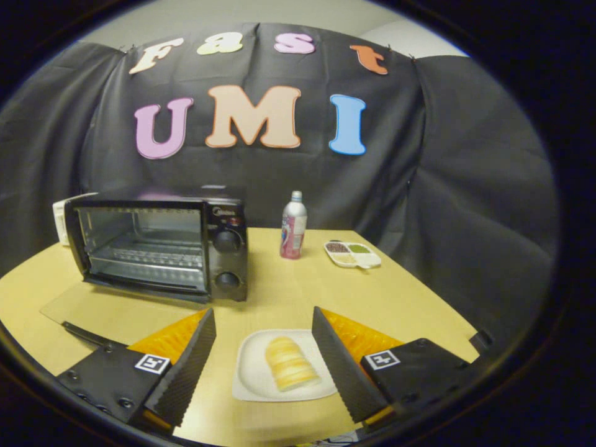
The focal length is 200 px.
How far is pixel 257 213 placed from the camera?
774 mm

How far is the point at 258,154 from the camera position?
70.5cm

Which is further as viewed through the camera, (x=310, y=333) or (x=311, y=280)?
(x=311, y=280)

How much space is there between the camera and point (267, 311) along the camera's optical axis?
12.90 inches

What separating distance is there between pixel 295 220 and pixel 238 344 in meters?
0.353

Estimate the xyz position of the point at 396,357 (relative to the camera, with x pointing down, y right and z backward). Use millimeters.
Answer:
(66, 47, -63)

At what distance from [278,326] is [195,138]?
0.757 meters

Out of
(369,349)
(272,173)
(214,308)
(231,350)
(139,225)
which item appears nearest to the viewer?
(369,349)

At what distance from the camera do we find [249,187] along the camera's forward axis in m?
0.737

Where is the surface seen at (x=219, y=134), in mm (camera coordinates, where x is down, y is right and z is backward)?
(-388, -279, -652)

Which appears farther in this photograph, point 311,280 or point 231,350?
point 311,280

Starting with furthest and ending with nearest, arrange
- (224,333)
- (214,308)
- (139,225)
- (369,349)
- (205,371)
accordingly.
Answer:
(139,225), (214,308), (224,333), (205,371), (369,349)

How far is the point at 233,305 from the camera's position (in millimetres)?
326

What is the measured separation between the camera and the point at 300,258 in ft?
1.834

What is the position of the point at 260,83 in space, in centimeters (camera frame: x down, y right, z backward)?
(-64.2, -11.8, -61.1)

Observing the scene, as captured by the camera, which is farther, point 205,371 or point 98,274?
point 98,274

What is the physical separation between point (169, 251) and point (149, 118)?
27.42 inches

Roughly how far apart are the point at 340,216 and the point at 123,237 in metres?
0.767

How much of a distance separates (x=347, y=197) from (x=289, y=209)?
1.277 feet

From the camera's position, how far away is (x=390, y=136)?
75.5 cm

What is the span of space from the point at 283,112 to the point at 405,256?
35.43 inches

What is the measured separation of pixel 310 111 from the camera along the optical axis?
0.684 m

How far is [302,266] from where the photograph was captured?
1.703 feet
